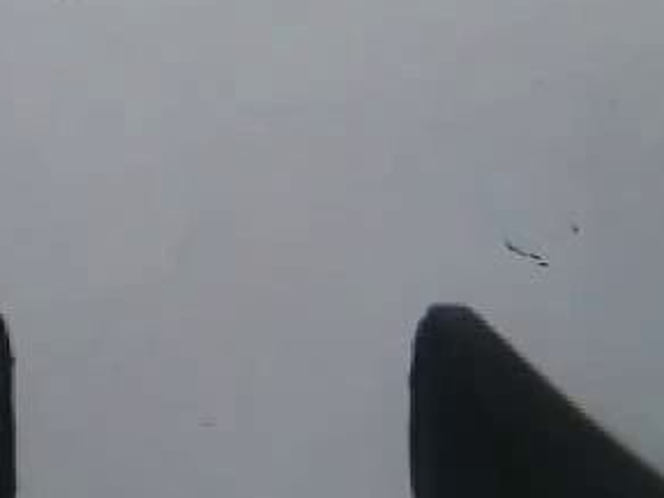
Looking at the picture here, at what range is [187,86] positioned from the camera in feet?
1.32

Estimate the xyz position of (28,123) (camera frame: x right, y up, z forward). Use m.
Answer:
(-0.109, 0.044, 0.400)

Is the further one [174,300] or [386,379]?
[174,300]

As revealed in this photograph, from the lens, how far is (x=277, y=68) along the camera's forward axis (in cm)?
40.2

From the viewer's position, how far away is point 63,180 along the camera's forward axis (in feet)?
1.22

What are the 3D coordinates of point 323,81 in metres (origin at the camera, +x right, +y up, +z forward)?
(-0.002, 0.057, 0.392)

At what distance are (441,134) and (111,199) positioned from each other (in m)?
0.11

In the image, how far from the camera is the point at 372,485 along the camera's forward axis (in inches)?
10.68

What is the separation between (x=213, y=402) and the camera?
294 mm

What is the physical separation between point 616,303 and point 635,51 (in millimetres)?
112

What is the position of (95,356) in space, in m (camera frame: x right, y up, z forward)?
(-0.064, -0.029, 0.311)

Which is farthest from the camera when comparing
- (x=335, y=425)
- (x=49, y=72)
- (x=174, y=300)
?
(x=49, y=72)

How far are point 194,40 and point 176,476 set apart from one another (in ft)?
0.65

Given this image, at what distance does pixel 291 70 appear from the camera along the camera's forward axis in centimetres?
39.9

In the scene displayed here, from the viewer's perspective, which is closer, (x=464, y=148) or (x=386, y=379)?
(x=386, y=379)

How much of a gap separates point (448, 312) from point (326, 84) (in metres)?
0.12

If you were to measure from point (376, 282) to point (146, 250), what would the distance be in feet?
0.23

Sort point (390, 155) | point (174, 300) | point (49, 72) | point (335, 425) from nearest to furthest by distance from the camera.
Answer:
point (335, 425) → point (174, 300) → point (390, 155) → point (49, 72)

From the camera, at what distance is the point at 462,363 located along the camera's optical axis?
108 mm

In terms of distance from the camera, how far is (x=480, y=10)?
410mm

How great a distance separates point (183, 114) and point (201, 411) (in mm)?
131

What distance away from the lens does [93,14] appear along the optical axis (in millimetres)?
451

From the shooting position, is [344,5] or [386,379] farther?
[344,5]
